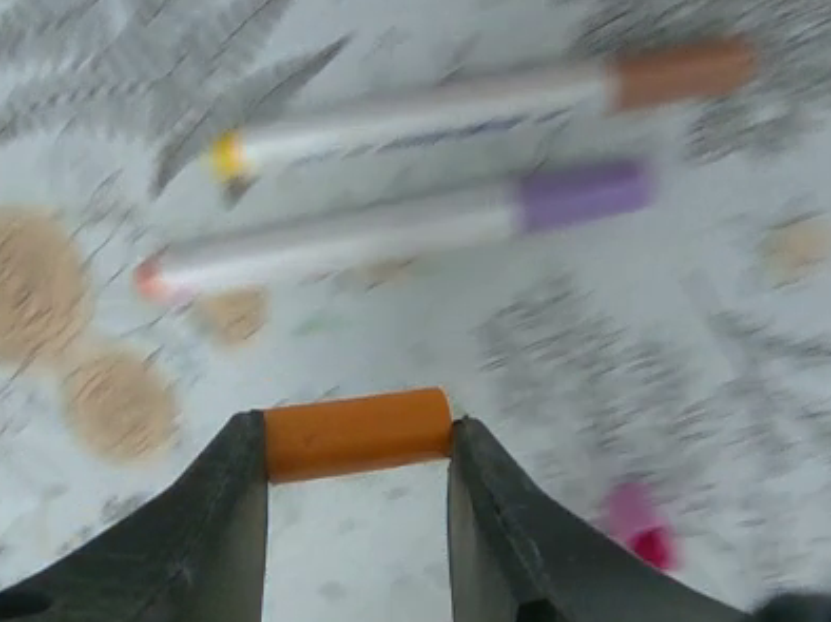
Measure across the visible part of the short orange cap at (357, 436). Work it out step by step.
Actual size ≈ 1.1 cm
Edges: (353, 399), (362, 470)
Size in pixels = √((362 - 353)² + (470 - 399)²) = 72 px
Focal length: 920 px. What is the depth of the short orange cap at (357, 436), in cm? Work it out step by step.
Depth = focal length × actual size / size in pixels = 920 × 1.1 / 72 = 14.1 cm
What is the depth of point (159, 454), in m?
0.236
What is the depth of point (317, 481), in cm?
23.2
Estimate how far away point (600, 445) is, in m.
0.223
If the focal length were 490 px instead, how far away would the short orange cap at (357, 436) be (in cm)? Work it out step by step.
Depth = focal length × actual size / size in pixels = 490 × 1.1 / 72 = 7.5 cm
